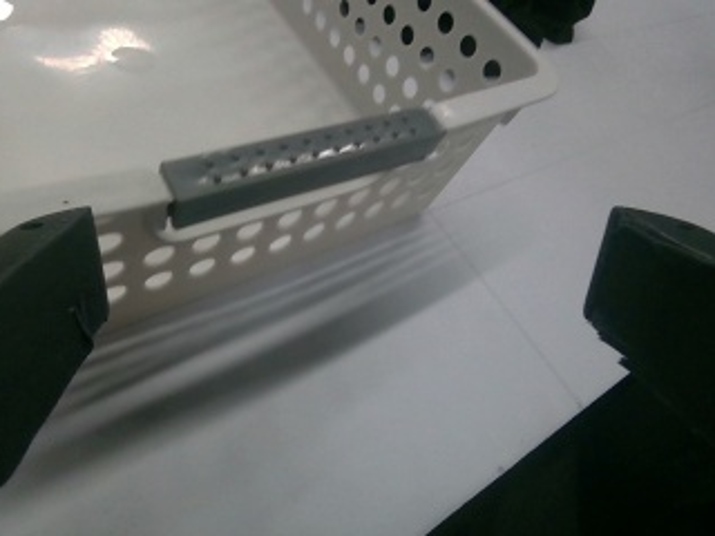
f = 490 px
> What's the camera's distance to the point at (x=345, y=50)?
~0.249 m
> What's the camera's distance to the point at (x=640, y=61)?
~0.408 m
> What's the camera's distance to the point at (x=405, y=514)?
~0.159 m
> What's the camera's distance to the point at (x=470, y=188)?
~0.258 m
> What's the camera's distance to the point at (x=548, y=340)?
~0.220 m
